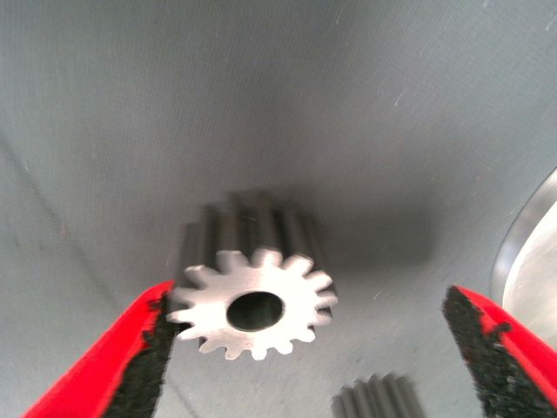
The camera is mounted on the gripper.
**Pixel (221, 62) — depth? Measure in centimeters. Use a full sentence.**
The distance between the lens and pixel (221, 62) is 7.2 centimeters.

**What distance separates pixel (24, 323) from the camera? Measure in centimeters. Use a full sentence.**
Along the camera's viewing axis, pixel (24, 323) is 10.8 centimeters out.

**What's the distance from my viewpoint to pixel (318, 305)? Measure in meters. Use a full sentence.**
In this image, the depth of pixel (318, 305) is roughly 0.079 meters.

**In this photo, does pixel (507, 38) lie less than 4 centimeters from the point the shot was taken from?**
No.

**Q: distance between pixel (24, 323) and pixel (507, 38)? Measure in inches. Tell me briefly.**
Straight-line distance, pixel (24, 323) to pixel (507, 38): 6.3 inches.

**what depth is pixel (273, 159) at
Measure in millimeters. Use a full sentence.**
In camera coordinates, pixel (273, 159) has a depth of 87 millimeters.

